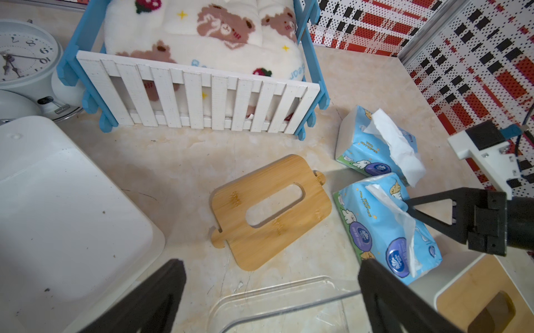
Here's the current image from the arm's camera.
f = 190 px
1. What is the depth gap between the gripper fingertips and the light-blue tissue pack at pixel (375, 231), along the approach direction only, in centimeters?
12.5 centimeters
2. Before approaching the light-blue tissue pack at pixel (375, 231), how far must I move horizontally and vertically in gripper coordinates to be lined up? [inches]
right 5.6 inches; down 4.0 inches
